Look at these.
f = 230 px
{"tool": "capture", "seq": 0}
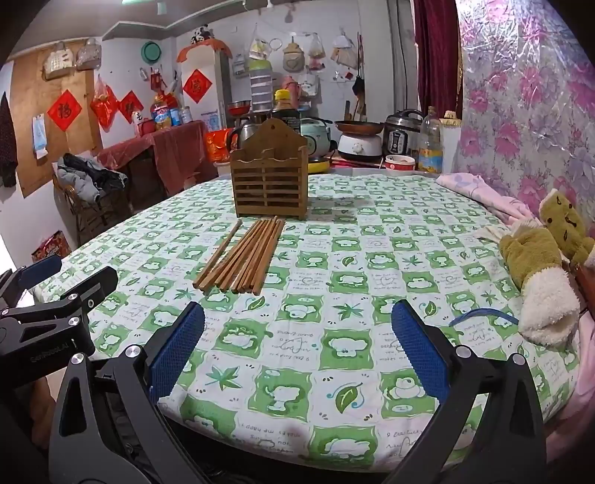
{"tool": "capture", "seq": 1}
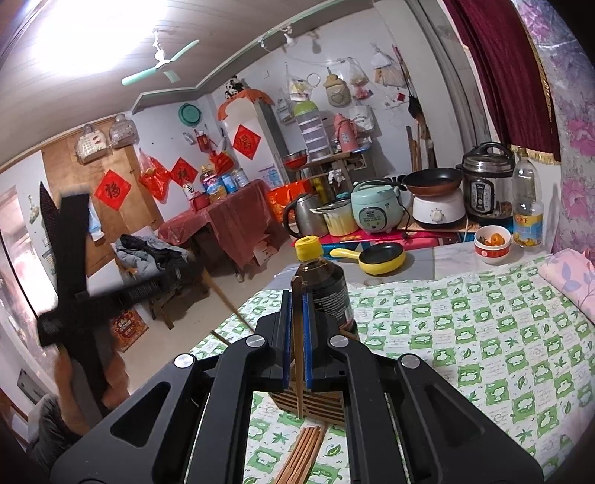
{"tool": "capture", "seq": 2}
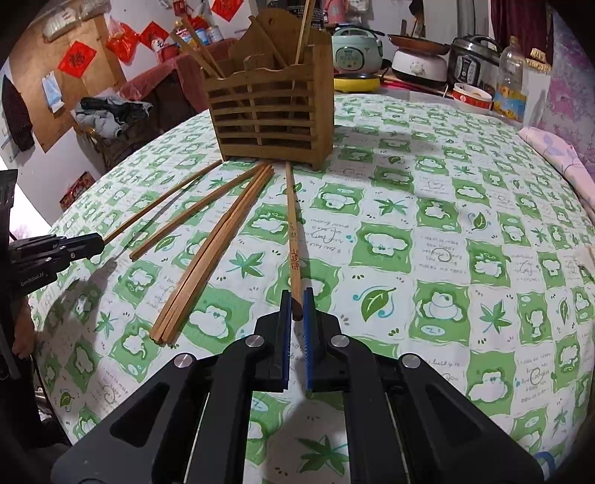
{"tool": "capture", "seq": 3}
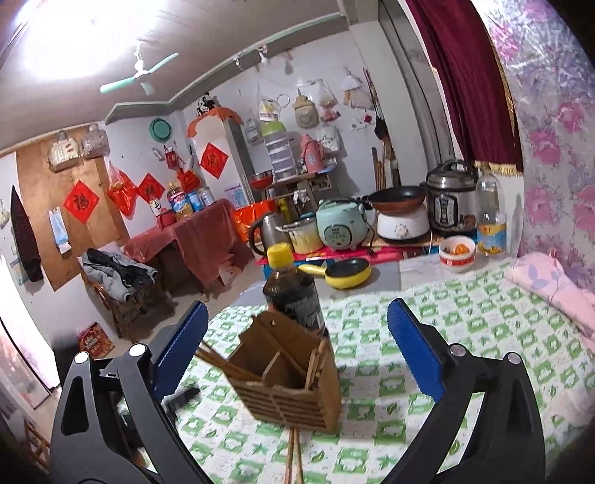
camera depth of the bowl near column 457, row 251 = 57 cm.
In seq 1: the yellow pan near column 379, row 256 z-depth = 68 cm.
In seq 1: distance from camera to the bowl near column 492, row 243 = 47 cm.
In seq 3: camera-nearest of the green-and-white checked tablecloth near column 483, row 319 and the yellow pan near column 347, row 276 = The green-and-white checked tablecloth.
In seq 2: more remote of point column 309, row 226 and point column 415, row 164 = Point column 415, row 164.
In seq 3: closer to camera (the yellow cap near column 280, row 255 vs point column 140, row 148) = The yellow cap near column 280, row 255.
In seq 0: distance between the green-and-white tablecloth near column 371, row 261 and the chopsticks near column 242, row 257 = 18 cm.
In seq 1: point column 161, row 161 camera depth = 226 cm.
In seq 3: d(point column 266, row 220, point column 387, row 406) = 98 cm.
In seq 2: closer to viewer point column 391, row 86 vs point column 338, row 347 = Point column 338, row 347.
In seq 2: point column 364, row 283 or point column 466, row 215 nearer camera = Point column 364, row 283.
